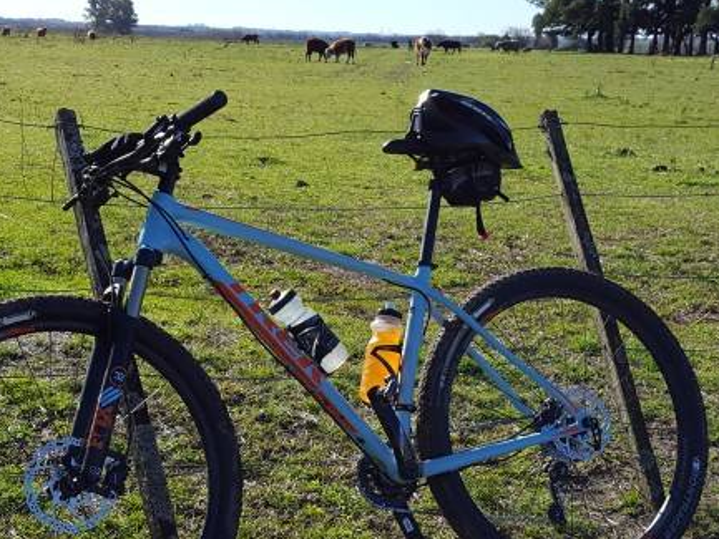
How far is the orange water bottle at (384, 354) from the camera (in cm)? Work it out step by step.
Opposite edges: (385, 304), (370, 403)
Physical size: about 36.3 cm
Size in the image = sqrt((385 - 370)^2 + (403 - 304)^2) = 100 px
Focal length: about 1010 px
Distance = focal length * physical size / size in the image = 1010 * 36.3 / 100 = 366.6 cm
